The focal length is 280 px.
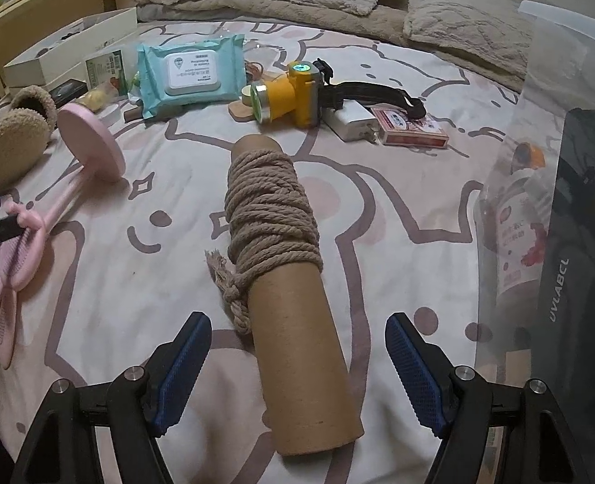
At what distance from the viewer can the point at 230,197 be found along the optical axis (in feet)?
0.532

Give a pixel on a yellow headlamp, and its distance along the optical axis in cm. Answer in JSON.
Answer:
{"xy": [293, 98], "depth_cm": 27.1}

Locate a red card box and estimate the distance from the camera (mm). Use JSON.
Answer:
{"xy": [411, 130], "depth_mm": 285}

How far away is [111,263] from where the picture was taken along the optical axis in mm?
176

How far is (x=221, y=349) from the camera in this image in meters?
0.150

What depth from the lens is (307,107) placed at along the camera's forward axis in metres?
0.279

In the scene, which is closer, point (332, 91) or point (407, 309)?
point (407, 309)

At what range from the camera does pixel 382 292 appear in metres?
0.180

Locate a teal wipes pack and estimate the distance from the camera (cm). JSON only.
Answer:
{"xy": [193, 71], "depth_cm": 28.2}

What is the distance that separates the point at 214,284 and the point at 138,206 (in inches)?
4.20

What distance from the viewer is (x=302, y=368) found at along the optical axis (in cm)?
11.1

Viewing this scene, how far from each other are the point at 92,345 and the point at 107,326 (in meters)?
0.018

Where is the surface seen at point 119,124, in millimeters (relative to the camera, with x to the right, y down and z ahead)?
(-242, -160, 301)

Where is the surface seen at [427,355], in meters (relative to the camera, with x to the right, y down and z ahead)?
(0.045, 0.039, 0.083)

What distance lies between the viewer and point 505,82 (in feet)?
1.608

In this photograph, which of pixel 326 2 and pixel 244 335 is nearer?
pixel 244 335

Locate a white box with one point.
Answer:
(70, 48)

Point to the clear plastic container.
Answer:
(570, 112)

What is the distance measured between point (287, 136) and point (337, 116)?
0.198ft

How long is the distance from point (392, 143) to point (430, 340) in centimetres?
21.9

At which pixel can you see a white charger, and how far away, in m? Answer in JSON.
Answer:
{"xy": [354, 119], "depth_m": 0.275}

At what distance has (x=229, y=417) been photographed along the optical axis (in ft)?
0.417

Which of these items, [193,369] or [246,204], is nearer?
[193,369]
